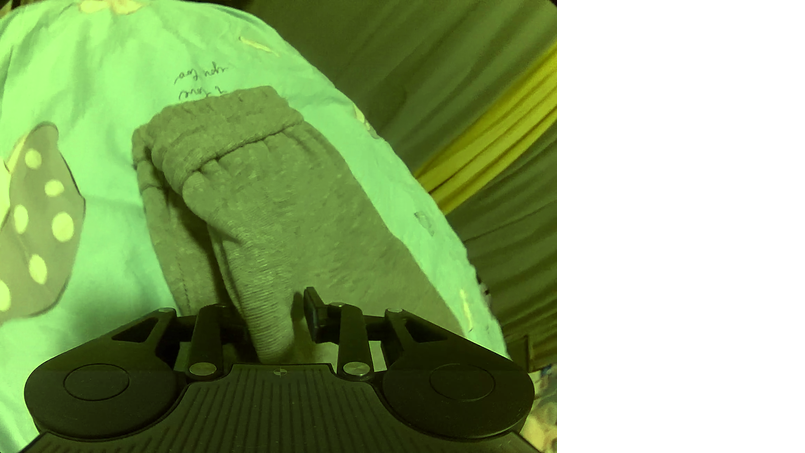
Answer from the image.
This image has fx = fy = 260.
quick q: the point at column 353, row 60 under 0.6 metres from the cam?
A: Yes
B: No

B

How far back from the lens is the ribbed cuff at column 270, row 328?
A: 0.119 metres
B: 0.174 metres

A

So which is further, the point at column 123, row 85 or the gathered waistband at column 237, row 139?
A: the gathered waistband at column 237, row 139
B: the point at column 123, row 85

B

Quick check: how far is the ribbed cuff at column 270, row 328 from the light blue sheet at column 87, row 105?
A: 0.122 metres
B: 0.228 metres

B

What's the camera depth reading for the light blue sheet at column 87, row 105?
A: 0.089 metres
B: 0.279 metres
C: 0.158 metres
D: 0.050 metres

C

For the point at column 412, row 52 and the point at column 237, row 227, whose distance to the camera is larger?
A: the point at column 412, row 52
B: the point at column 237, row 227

A

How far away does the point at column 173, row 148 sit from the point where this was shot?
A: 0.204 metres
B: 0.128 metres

B

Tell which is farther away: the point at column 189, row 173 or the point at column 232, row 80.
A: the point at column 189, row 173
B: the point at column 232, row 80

B

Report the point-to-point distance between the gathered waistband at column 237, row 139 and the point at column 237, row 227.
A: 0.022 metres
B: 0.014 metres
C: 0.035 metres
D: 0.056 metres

D

